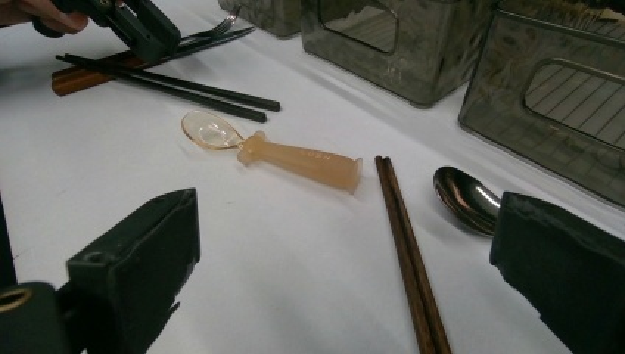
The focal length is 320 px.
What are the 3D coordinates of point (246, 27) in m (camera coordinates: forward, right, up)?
(0.366, -0.075, 0.172)

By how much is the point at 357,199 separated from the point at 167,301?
129 mm

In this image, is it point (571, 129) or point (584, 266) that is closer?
point (584, 266)

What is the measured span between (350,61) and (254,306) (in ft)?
0.686

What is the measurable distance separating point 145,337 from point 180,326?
9.2 centimetres

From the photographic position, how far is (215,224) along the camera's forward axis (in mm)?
179

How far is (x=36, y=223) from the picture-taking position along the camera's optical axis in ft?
0.624

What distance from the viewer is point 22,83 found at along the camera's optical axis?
12.41 inches

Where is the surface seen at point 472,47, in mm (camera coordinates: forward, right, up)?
(229, 115, 93)

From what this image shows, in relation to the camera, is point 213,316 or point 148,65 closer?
point 213,316

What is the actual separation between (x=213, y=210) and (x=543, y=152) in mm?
195

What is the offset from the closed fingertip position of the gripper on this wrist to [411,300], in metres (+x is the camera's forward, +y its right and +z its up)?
(0.028, 0.035, -0.047)

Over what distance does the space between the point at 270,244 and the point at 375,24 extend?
0.569ft

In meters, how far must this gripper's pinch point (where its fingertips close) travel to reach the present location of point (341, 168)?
0.075

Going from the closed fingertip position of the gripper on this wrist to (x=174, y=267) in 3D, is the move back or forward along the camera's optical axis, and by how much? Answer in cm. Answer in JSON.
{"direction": "back", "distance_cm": 4.1}

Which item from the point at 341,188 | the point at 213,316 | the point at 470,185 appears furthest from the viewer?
the point at 341,188

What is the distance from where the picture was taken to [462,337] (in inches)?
5.13

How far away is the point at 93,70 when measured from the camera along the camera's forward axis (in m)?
0.300

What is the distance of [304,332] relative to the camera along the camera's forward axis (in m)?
0.136

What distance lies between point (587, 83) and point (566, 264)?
0.255 meters

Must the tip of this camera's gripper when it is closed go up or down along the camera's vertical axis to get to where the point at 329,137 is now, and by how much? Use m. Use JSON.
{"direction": "up", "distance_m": 0.034}

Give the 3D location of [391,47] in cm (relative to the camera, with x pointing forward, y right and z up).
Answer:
(23.1, 5.7, 9.3)

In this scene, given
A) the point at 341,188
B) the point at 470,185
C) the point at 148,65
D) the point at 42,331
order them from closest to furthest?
the point at 42,331
the point at 470,185
the point at 341,188
the point at 148,65

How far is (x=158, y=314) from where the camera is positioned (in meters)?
0.065

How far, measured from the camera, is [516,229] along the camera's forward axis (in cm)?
7.6

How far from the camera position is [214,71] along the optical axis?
303mm

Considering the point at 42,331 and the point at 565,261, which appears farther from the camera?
the point at 565,261
